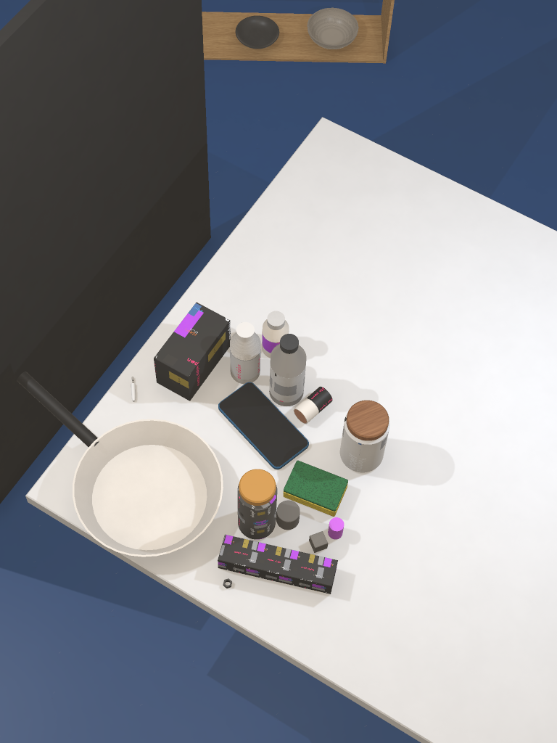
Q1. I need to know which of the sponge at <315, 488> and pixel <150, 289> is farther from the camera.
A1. pixel <150, 289>

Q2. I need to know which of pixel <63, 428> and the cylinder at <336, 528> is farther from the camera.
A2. pixel <63, 428>

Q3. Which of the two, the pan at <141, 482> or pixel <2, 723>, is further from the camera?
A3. pixel <2, 723>

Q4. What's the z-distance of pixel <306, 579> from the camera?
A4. about 1.96 meters

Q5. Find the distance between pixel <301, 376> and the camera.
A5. about 2.08 meters

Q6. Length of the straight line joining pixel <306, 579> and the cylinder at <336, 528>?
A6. about 0.10 meters

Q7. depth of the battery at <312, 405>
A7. about 2.12 meters

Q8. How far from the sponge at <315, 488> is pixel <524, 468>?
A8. about 0.35 meters

